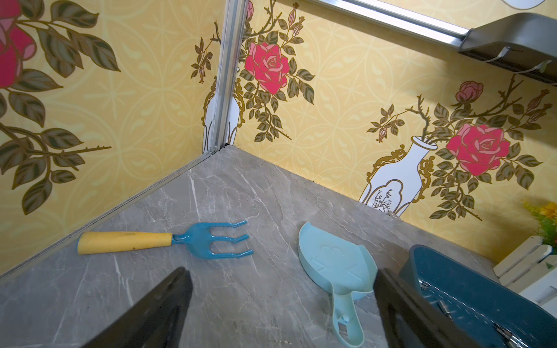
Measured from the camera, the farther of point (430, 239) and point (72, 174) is point (430, 239).
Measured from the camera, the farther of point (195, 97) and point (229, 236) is point (195, 97).
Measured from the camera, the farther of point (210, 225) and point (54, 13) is point (210, 225).
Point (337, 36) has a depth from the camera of 46.2 centimeters.
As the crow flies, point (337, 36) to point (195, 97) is 36.6 centimeters.
